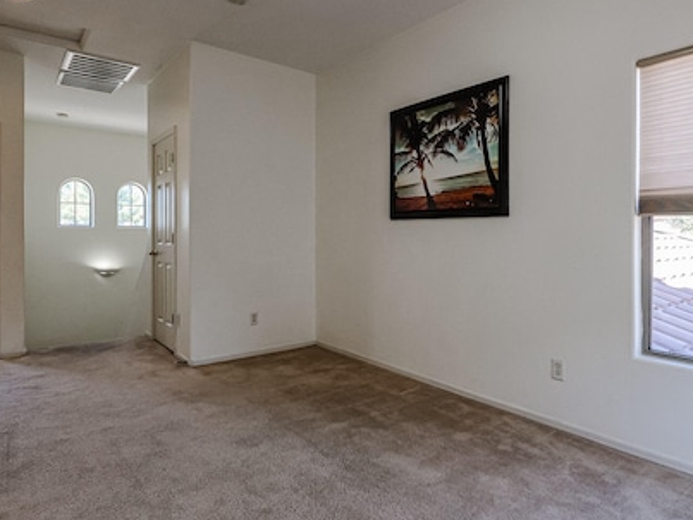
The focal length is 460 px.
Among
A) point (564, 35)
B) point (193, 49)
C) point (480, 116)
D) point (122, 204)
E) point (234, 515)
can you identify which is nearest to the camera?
point (234, 515)

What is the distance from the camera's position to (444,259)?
3322mm

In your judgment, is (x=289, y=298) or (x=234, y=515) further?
(x=289, y=298)

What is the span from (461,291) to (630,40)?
1793 mm

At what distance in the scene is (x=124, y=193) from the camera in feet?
26.1

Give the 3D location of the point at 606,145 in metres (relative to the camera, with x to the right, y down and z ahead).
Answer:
(1.38, -0.61, 2.30)

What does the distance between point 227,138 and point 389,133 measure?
4.76 ft

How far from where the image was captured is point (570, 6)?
244 cm

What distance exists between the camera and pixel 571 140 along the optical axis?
246 centimetres

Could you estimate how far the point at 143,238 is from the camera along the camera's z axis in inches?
321

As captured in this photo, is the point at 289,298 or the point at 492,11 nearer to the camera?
the point at 492,11

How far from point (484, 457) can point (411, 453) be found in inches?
14.4

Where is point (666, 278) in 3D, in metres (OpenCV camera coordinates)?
(1.63, 0.09, 2.21)

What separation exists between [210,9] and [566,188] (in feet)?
8.98

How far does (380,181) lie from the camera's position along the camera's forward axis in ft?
12.8

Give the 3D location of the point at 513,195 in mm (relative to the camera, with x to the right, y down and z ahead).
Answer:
(1052, -406, 2785)

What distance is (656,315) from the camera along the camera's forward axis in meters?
2.23

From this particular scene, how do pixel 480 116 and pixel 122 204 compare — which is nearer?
pixel 480 116

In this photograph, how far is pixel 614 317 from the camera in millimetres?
2314

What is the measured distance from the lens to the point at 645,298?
7.35ft

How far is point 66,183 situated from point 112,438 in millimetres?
5986

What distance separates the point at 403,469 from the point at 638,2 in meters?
2.59

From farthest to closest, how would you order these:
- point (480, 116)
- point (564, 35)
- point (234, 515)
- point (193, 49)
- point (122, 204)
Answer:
point (122, 204) > point (193, 49) > point (480, 116) > point (564, 35) > point (234, 515)
